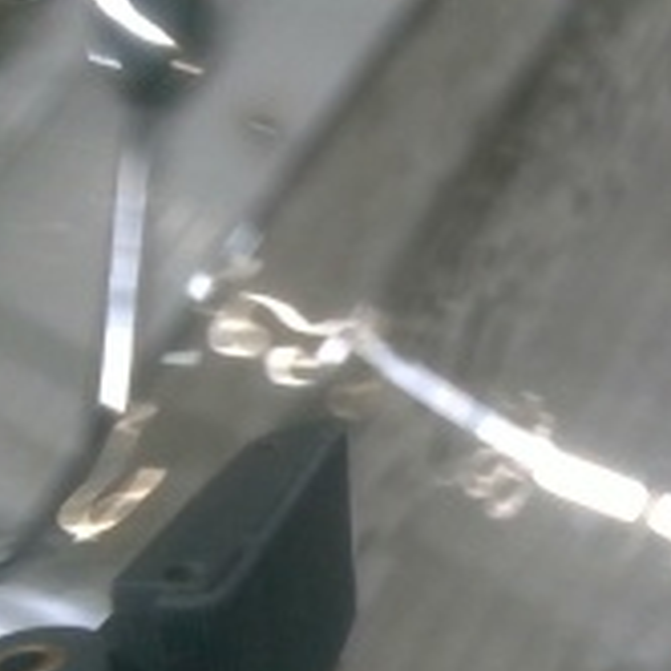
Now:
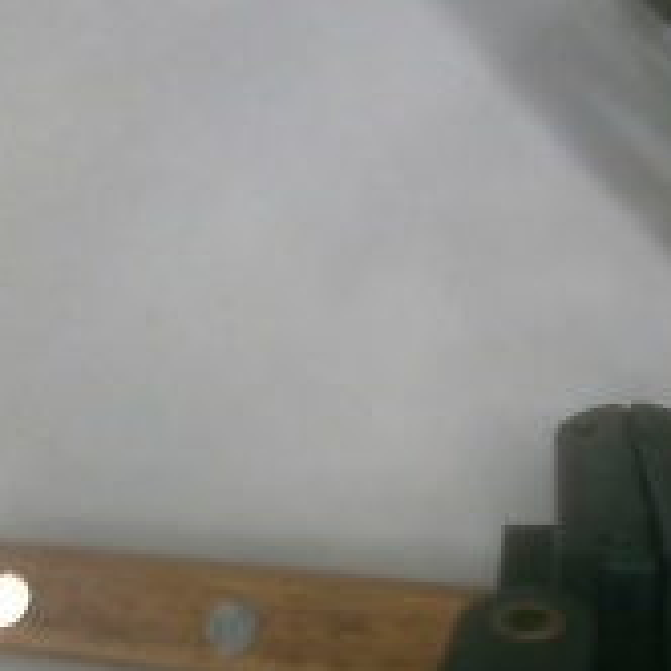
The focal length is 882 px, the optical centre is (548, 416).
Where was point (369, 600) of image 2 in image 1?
out of view
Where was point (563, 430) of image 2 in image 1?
out of view
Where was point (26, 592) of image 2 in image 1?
out of view
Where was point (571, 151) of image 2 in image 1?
out of view
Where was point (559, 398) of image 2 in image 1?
out of view
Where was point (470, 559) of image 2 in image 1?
out of view
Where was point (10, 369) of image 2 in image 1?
out of view
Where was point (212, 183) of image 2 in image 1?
out of view
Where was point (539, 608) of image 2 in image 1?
on the gripper
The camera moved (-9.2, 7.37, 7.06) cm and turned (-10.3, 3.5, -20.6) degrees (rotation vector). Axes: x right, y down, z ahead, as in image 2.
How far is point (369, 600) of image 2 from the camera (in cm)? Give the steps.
In image 1: out of view, so can't triangulate
Depth ≈ 10.4 cm
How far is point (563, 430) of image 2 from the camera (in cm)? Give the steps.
In image 1: out of view, so can't triangulate
Depth ≈ 10.9 cm
